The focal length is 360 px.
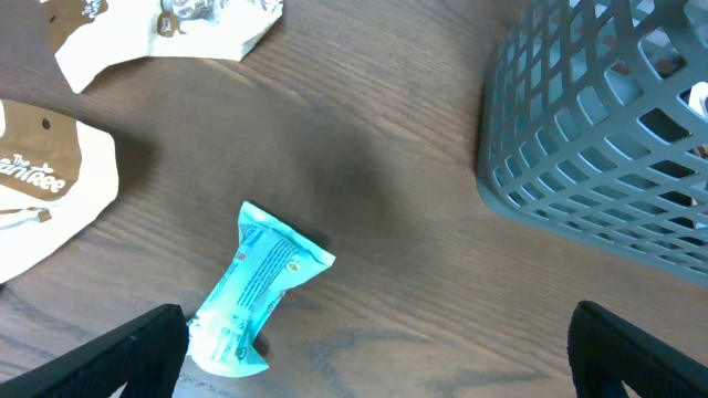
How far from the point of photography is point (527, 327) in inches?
13.05

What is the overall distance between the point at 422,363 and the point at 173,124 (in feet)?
0.98

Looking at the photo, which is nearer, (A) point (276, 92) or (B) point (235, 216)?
(B) point (235, 216)

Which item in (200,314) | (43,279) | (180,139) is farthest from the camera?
(180,139)

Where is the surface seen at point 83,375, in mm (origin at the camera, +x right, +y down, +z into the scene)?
(-49, 31, 63)

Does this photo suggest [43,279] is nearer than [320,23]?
Yes

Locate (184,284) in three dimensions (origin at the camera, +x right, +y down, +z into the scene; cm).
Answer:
(-13.2, 6.5, 27.4)

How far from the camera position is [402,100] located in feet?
1.29

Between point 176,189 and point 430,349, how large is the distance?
252mm

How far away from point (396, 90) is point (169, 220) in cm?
26.1

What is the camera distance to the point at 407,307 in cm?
31.0

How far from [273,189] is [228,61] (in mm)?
144

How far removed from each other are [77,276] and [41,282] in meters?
0.02

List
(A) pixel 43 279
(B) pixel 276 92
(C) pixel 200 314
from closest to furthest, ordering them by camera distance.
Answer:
1. (C) pixel 200 314
2. (A) pixel 43 279
3. (B) pixel 276 92

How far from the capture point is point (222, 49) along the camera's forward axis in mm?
350

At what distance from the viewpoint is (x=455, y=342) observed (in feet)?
1.02

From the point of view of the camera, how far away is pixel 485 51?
455mm

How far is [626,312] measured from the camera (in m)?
0.37

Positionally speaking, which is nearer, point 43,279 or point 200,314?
point 200,314

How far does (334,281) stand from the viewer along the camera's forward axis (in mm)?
303

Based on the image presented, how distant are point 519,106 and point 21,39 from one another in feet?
1.43

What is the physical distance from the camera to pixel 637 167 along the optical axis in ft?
0.72

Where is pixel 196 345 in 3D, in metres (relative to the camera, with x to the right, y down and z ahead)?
(-0.104, 0.094, 0.231)
